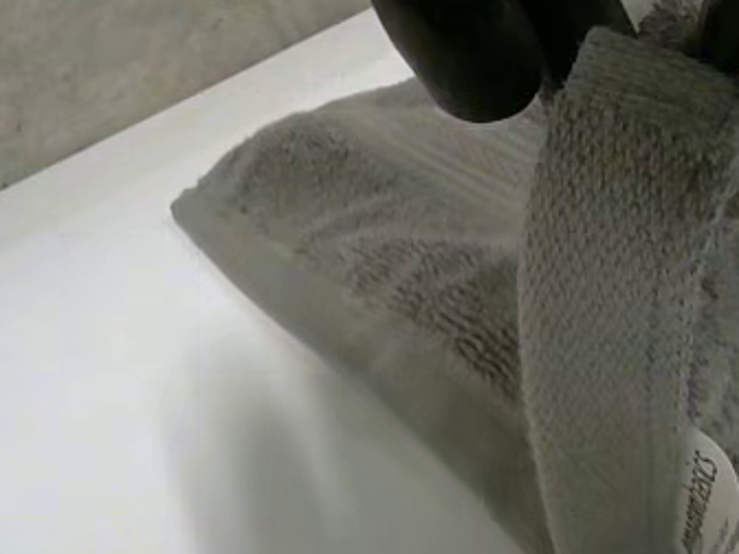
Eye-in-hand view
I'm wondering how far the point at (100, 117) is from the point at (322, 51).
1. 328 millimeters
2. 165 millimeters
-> 2.
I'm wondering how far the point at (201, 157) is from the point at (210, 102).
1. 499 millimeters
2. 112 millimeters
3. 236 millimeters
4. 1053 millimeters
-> 2.
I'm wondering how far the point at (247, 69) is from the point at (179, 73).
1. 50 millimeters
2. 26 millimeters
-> 1.
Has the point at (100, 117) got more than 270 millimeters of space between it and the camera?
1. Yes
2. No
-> 1.
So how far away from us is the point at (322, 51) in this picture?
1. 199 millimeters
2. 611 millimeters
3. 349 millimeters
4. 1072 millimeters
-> 2.
